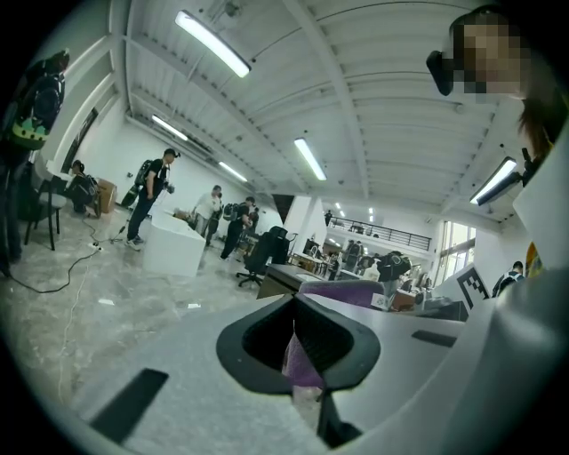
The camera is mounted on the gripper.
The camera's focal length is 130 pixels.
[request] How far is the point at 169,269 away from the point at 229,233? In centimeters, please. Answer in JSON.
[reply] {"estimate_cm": 165.3}
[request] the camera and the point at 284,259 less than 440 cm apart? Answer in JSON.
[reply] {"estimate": true}
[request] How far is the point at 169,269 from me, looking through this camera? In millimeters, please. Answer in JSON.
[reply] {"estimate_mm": 1352}
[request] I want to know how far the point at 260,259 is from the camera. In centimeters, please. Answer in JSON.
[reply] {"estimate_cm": 199.4}
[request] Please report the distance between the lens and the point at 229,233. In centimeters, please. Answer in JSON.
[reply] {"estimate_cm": 294.4}
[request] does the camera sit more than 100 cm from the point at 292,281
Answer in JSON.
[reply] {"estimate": false}
